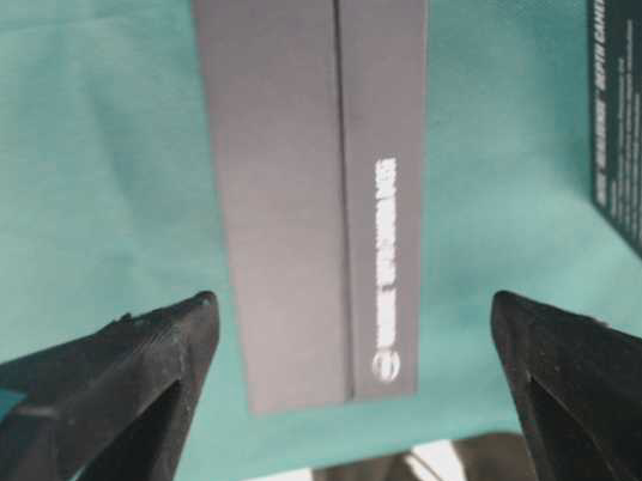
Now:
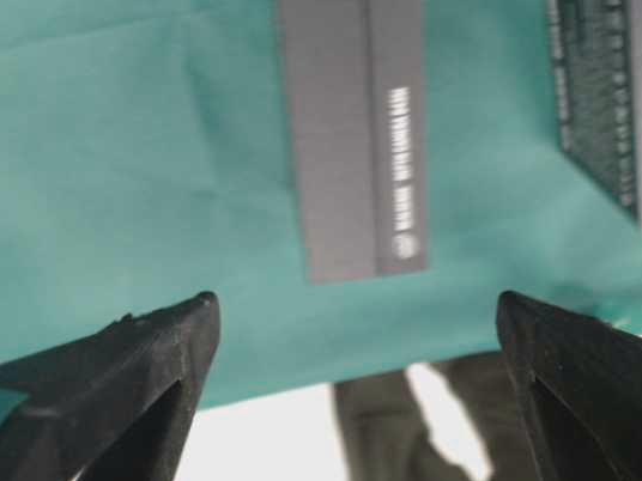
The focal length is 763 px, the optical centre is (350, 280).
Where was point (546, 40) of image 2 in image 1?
[588, 63]
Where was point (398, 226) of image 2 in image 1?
[379, 343]
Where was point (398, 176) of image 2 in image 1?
[380, 279]
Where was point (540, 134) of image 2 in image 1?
[569, 182]
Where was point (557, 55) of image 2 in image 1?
[601, 84]
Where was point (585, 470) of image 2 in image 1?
on the gripper
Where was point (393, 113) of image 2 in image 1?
[376, 195]
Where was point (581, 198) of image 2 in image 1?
[614, 258]
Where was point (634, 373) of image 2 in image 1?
on the gripper
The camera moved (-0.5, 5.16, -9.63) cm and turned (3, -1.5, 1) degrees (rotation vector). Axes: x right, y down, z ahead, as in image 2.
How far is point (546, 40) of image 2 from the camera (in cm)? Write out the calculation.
In image 1: (588, 63)
Lens distortion: small
Without the rotation = (588, 63) rotated by (-3, 1.5, -1) degrees = (603, 100)
Shift in y = 100 - 40 = 60 px
Pixels from centre = 100 - 280 = -180 px
Depth = (focal length * move down - pixels from centre * move ahead) / shift = (763 * 5.16 - (-180) * (-9.63)) / 60 = (3937.08 - 1733.4) / 60 = 2203.68 / 60 = 36.7 cm
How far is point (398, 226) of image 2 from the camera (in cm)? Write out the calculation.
In image 1: (379, 343)
Lens distortion: small
Without the rotation = (379, 343) rotated by (-3, 1.5, -1) degrees = (401, 383)
Shift in y = 383 - 226 = 157 px
Pixels from centre = 383 - 280 = 103 px
Depth = (focal length * move down - pixels from centre * move ahead) / shift = (763 * 5.16 - 103 * (-9.63)) / 157 = (3937.08 - (-991.89)) / 157 = 4928.97 / 157 = 31.4 cm
